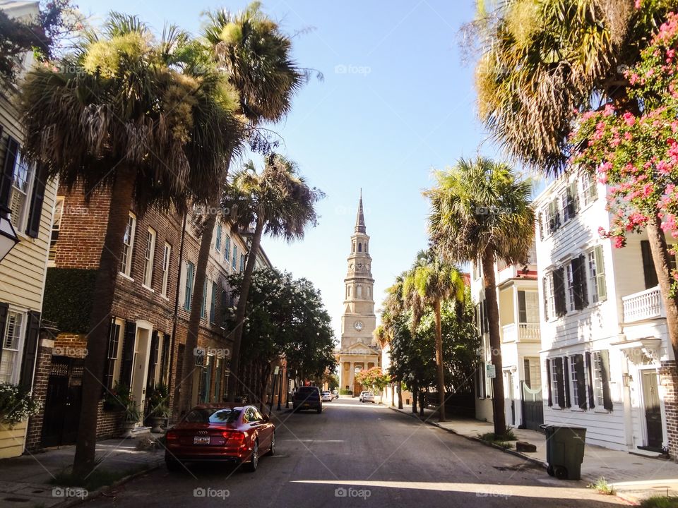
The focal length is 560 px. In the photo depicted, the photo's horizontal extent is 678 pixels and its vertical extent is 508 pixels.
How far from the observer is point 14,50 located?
33.1 feet

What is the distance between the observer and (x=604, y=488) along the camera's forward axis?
10.2 metres

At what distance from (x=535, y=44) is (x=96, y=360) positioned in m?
9.63

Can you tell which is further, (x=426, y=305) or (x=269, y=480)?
(x=426, y=305)

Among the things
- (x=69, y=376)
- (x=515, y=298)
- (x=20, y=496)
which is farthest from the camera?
(x=515, y=298)

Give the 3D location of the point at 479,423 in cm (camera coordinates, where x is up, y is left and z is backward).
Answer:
(-884, -734, -2939)

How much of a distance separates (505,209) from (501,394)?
657cm

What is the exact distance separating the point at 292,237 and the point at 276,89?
937cm

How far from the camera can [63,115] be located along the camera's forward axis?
973 cm

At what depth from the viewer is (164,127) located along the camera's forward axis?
10.1 m

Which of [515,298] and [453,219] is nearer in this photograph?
[453,219]

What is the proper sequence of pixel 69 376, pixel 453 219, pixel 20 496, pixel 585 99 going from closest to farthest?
1. pixel 20 496
2. pixel 585 99
3. pixel 69 376
4. pixel 453 219

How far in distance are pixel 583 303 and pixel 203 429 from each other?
44.9 ft

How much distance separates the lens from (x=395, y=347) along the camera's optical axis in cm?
3506

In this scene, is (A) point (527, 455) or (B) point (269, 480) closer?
(B) point (269, 480)

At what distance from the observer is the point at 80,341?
1505 cm

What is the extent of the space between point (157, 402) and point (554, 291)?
15.3 metres

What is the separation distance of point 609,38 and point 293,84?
29.7ft

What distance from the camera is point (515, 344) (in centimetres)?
2623

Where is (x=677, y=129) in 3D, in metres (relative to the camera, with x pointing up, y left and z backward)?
(1.68, -4.57, -7.61)

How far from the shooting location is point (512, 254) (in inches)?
790

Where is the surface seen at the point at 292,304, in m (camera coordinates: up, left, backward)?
(-2.76, 2.53, -30.81)

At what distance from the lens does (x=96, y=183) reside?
1118 centimetres
